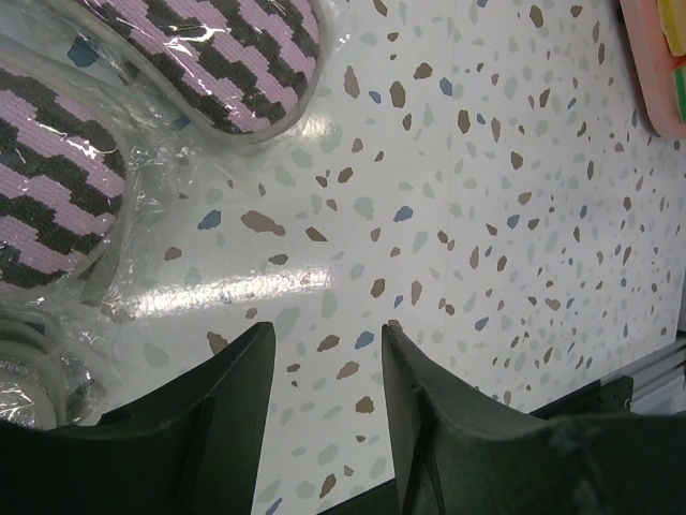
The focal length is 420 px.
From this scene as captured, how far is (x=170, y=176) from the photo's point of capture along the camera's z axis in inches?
9.26

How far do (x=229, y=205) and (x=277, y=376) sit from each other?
0.122 meters

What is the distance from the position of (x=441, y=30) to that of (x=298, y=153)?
155mm

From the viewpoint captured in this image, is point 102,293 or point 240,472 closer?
point 240,472

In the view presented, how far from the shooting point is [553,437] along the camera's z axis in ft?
0.116

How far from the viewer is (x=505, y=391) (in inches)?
17.21

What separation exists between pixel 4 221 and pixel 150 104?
0.100m

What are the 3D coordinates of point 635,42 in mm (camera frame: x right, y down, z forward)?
(298, -228, 431)

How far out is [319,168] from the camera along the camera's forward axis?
28.4cm

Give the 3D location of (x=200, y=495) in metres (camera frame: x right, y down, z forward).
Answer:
(-0.025, 0.040, 0.071)

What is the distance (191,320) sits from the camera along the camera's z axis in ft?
0.836

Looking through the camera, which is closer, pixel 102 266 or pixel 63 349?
pixel 102 266

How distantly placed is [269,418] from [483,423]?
257 mm

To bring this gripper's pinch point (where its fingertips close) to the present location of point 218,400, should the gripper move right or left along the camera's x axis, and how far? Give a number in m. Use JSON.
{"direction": "left", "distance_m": 0.018}

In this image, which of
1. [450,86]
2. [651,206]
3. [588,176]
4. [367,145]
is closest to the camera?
[367,145]

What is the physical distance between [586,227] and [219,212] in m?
0.411

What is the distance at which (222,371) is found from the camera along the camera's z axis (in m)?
0.097

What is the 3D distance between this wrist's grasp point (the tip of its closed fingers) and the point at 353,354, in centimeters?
18.3

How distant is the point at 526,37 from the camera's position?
370mm

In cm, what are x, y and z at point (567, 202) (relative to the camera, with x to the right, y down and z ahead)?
(23.2, -6.3, 44.3)

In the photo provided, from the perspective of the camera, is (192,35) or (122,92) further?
(122,92)

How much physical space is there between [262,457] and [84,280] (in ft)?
0.597

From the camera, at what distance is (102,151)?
0.557 feet

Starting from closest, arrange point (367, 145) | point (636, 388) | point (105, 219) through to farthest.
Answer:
1. point (105, 219)
2. point (367, 145)
3. point (636, 388)

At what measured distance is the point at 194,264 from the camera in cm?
25.0

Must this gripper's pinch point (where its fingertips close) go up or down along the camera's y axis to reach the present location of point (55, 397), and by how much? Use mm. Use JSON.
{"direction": "down", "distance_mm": 39}

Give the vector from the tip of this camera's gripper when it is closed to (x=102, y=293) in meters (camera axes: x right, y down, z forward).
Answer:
(-0.110, -0.009, 0.050)
